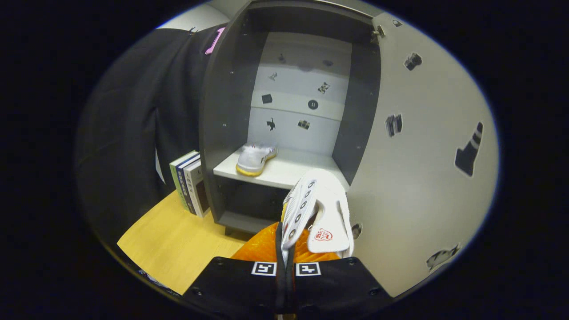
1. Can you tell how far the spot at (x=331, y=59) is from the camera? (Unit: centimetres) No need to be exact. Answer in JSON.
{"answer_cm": 39}
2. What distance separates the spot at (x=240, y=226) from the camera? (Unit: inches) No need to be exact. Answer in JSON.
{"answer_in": 15}
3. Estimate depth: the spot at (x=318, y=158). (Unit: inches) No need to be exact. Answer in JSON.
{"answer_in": 20}
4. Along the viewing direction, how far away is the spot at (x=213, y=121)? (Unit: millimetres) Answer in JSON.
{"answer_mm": 279}
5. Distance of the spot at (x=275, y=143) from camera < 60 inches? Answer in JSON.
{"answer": true}
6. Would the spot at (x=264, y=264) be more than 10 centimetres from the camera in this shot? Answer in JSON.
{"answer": false}
